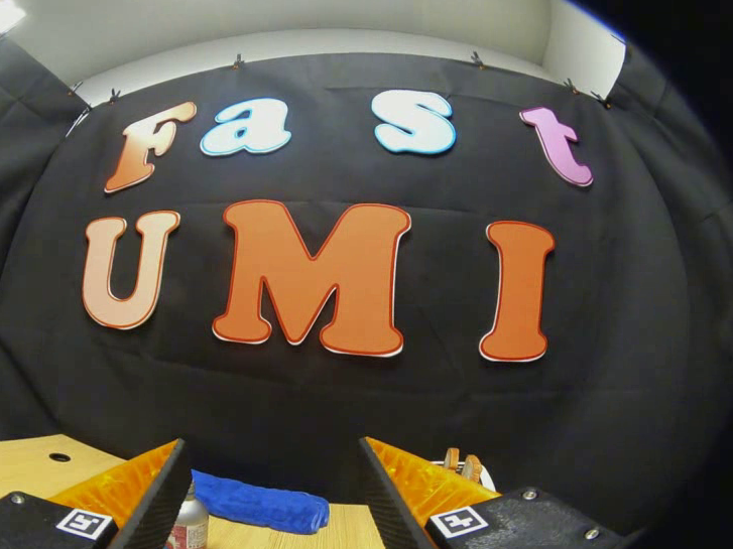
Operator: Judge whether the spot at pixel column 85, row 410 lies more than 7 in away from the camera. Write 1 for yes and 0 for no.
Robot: 1
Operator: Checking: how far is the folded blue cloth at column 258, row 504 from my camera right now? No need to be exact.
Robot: About 39 cm.
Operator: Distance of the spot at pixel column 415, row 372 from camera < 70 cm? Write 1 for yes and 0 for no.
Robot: 1
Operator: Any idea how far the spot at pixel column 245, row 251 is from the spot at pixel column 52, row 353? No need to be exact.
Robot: About 55 cm.
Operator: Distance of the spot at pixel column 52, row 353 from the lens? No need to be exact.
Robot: About 45 cm.
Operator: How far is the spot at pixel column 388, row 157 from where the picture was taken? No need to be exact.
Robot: About 65 cm.
